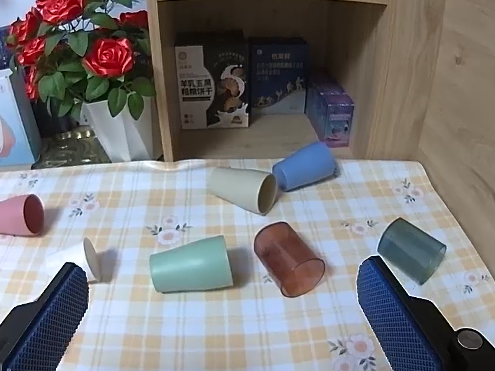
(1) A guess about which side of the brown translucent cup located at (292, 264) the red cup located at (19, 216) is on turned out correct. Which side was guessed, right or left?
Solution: left
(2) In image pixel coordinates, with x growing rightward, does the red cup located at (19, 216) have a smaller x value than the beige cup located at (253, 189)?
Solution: yes
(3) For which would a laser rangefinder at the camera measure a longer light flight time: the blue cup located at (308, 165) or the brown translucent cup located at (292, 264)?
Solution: the blue cup
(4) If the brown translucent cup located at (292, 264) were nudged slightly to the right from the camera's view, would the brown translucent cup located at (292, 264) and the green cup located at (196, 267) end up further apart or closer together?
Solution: further apart
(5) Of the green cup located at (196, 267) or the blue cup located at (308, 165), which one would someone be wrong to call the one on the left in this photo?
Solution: the blue cup
